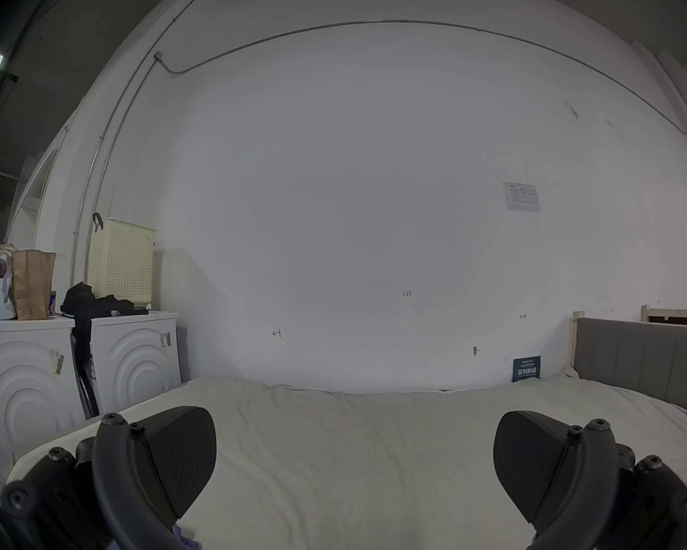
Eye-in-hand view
Point (497, 238) — depth?
[1] 4 ft
[2] 2 ft
Answer: 1
Could you tell me how far apart point (148, 192) and point (248, 80) really are?
[1] 2 ft
[2] 7 ft
[3] 1 ft
[4] 4 ft
Answer: 4
What's nearer the camera in this picture, point (177, 252) or point (541, 313)?
[1] point (541, 313)
[2] point (177, 252)
Answer: 1
At what distance from the camera does point (284, 452) appear?
[1] 2 ft
[2] 4 ft
[3] 1 ft
[4] 3 ft
Answer: 1
